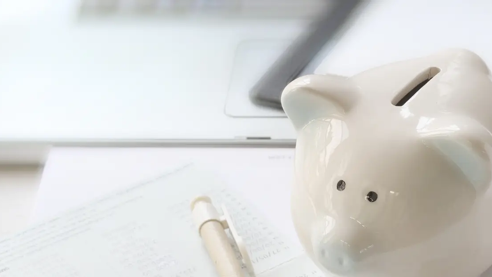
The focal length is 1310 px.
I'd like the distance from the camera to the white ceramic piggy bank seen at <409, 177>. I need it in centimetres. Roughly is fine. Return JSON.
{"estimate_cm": 40}

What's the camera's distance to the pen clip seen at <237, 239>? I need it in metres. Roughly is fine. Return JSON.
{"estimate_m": 0.47}

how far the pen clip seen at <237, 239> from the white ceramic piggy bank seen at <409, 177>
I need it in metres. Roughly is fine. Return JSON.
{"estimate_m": 0.09}

